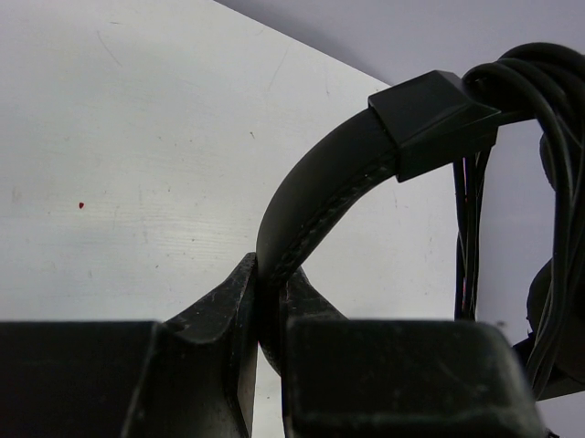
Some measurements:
So how far away from us is the headband near (320, 202) in this picture?
Answer:
9.0 centimetres.
Using depth, how far is the headband near (320, 202) from the point at (351, 61)?
Answer:
60.5 centimetres.
Can you tell how far the point at (125, 50) is from the camera?
Answer:
39.3 centimetres.
Along the viewing direction, how far away is the point at (220, 180)?
Answer:
45.0 centimetres.
Depth reading at the point at (517, 136)?
Answer:
82.1 centimetres.
Looking at this photo, is the point at (222, 158) or the point at (279, 40) farther from where the picture was taken?
Answer:
The point at (279, 40).
In this picture, how far from the camera is the point at (351, 61)?
Answer:
61.9 centimetres.
Estimate how far from the lens the point at (305, 209) is.
Answer:
9.4 centimetres.
